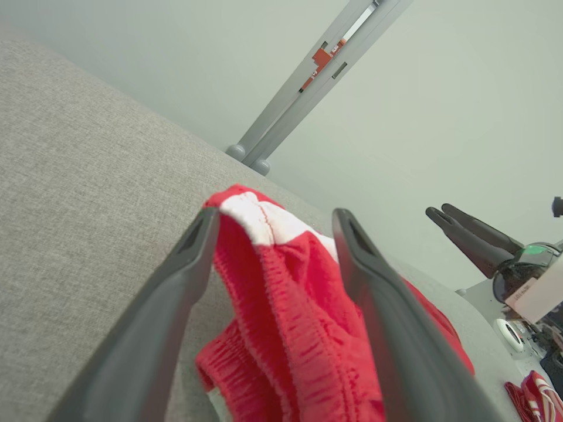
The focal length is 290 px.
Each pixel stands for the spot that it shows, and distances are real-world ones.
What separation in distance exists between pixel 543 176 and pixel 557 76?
0.285 metres

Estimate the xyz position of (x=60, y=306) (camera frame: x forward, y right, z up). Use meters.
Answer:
(0.120, -0.097, -0.042)

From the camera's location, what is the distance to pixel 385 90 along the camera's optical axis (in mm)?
565

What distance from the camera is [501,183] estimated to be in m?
0.755

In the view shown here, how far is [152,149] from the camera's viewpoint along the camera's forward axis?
0.747 feet

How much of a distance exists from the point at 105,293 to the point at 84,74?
0.688 ft

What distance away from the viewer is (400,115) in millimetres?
604

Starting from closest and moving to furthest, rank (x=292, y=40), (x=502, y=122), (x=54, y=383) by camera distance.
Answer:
(x=54, y=383)
(x=292, y=40)
(x=502, y=122)

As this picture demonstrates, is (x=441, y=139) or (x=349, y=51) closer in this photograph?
(x=349, y=51)

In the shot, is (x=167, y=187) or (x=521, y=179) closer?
(x=167, y=187)

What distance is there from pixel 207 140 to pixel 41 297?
20.85 inches

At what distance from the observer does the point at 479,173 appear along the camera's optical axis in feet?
2.386

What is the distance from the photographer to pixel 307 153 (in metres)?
0.654

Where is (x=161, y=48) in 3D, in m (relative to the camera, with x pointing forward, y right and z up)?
(0.478, -0.210, 0.286)

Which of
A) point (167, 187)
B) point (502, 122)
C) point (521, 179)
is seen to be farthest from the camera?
point (521, 179)

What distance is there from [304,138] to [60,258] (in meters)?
0.551

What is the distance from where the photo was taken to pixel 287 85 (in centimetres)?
54.3

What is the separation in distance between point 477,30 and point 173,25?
1.757 ft

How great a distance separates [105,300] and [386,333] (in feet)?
0.423

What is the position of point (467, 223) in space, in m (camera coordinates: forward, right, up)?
(0.345, 0.221, -0.014)

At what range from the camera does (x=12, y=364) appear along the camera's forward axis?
0.324 feet

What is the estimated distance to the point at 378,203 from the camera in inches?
30.51
